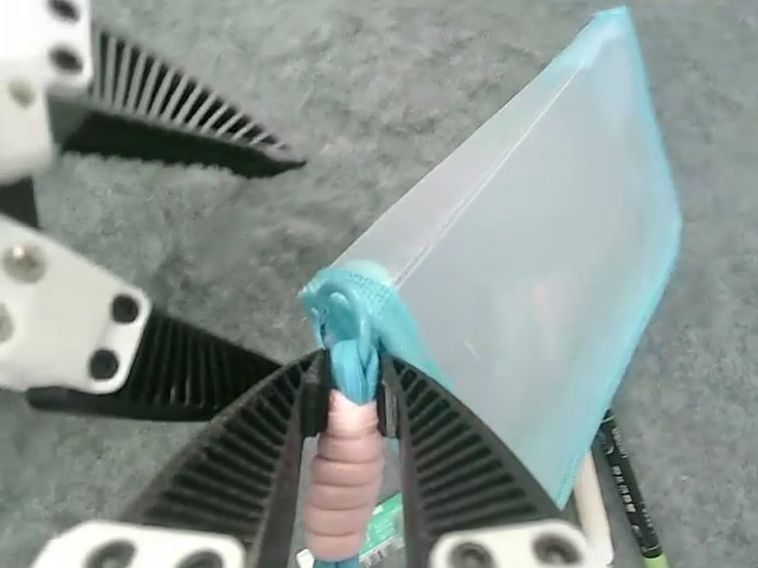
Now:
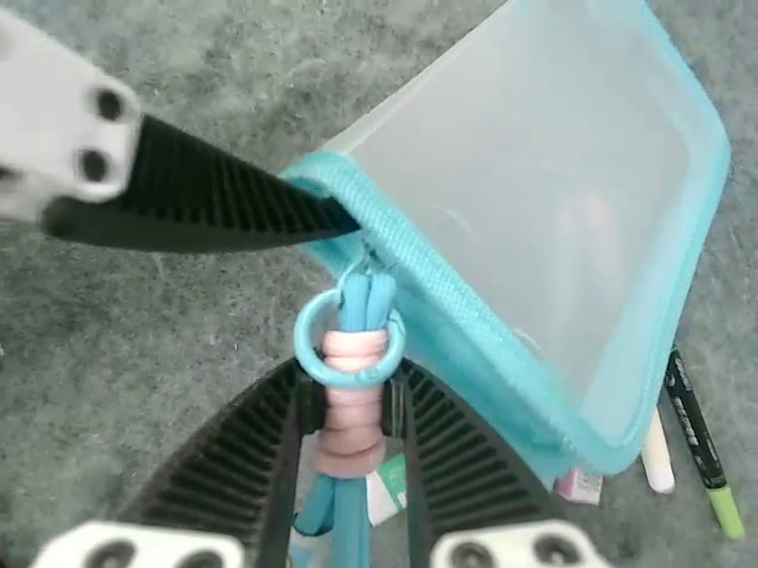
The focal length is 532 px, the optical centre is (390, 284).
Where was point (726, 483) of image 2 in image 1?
[662, 552]
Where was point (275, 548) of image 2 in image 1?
on the gripper
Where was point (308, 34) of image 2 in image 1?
[278, 119]
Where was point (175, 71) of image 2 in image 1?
hidden
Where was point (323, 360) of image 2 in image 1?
hidden
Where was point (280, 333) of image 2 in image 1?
hidden
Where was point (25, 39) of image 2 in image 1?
moved
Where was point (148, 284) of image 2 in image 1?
hidden
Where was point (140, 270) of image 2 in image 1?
hidden
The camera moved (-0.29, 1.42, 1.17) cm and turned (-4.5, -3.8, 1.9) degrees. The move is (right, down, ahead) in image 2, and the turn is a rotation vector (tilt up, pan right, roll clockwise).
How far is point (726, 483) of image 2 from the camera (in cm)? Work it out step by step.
In image 1: (662, 552)
Lens distortion: small
With the camera's turn undone = (662, 552) rotated by (4.5, 3.8, -1.9) degrees = (706, 501)
Parallax in x = 706 - 726 = -20 px
Pixels from centre = 706 - 390 = 316 px
Depth = (focal length × move right - pixels from centre × move ahead) / parallax = (532 × (-0.29) - 316 × 1.17) / (-20) = (-154.28 - 369.72) / (-20) = -524 / (-20) = 26.2 cm
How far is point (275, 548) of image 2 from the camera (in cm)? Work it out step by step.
In image 1: it moves with the camera, so can't triangulate
Depth by eye ≈ 8.3 cm
